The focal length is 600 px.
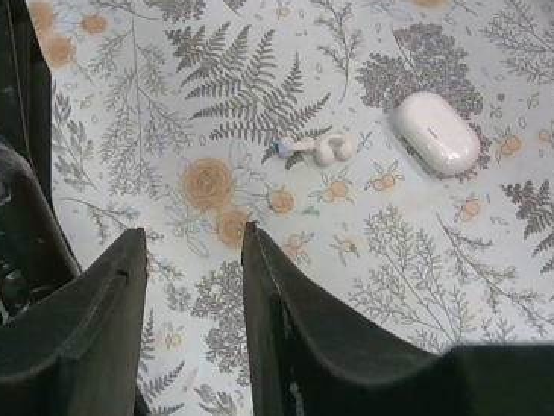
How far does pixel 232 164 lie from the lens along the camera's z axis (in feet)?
1.50

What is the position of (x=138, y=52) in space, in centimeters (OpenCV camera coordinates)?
(-11.5, -12.9, 47.8)

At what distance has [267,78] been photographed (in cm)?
47.4

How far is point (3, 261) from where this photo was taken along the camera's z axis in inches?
4.78

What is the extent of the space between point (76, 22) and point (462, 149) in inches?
12.84

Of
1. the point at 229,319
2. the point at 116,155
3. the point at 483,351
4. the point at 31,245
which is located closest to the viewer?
the point at 483,351

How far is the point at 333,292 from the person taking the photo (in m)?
0.43

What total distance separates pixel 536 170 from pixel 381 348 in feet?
1.37

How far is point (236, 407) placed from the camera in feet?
1.37

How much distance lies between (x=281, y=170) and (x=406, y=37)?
0.15 metres

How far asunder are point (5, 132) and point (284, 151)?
0.32 metres

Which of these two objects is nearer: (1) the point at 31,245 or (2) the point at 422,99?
(1) the point at 31,245

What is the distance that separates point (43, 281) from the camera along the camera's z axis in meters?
0.13

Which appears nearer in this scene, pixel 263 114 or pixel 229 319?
pixel 229 319

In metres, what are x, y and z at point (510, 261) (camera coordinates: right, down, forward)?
(0.161, 0.036, 0.442)

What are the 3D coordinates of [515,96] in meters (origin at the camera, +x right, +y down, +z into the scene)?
(0.178, -0.085, 0.471)

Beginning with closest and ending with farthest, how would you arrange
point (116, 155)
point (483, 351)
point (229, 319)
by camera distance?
point (483, 351), point (229, 319), point (116, 155)

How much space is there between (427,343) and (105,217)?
24.7 cm

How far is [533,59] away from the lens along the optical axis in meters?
0.48

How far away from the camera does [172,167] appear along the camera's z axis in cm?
45.6

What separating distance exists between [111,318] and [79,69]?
1.414 ft

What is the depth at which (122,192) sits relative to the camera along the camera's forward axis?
1.478ft
